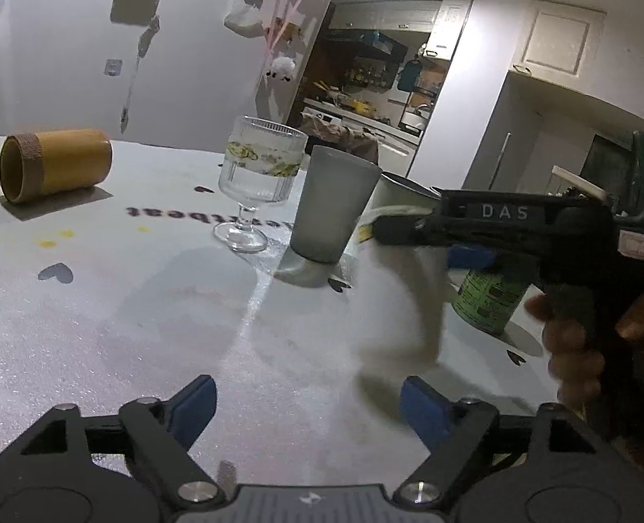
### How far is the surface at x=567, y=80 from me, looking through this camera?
~1.339 m

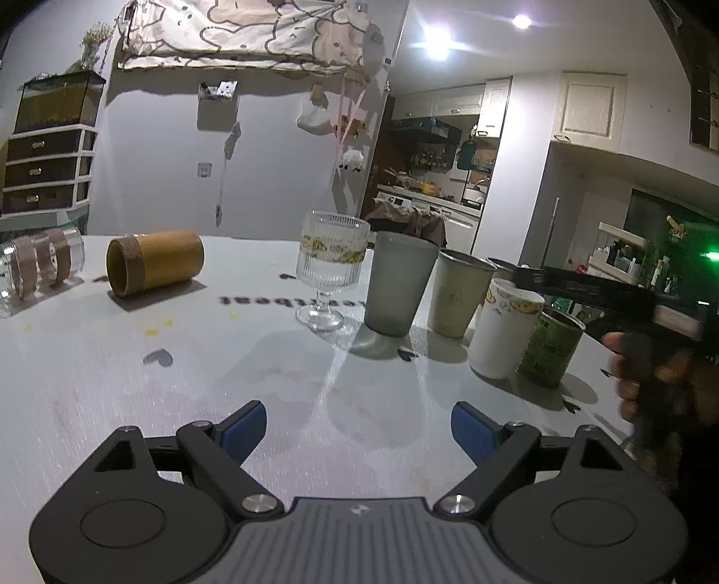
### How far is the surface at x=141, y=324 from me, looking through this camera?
~0.294 m

